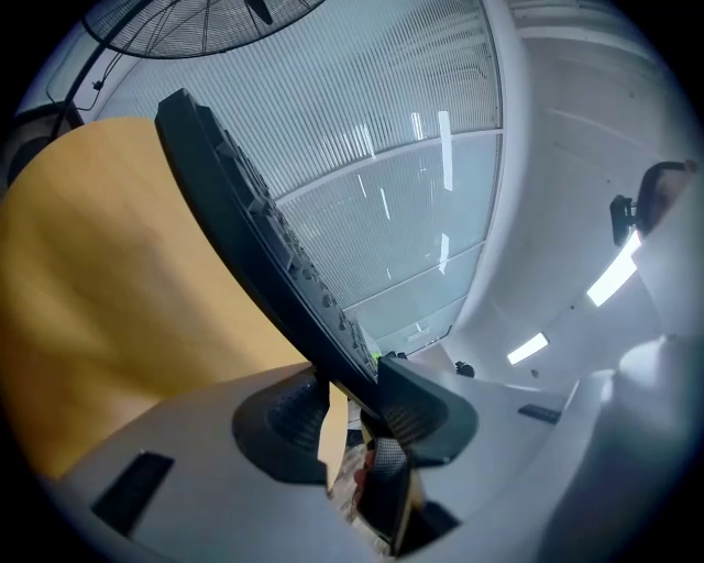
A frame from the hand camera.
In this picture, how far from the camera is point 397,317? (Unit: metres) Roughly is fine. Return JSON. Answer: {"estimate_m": 1.95}
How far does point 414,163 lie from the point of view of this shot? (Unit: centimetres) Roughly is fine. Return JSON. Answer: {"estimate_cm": 76}
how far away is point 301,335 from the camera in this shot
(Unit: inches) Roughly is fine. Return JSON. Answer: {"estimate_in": 3}
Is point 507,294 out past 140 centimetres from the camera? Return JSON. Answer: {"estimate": true}
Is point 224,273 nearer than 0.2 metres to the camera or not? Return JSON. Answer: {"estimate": false}
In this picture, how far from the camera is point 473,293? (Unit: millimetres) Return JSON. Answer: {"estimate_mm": 2176}
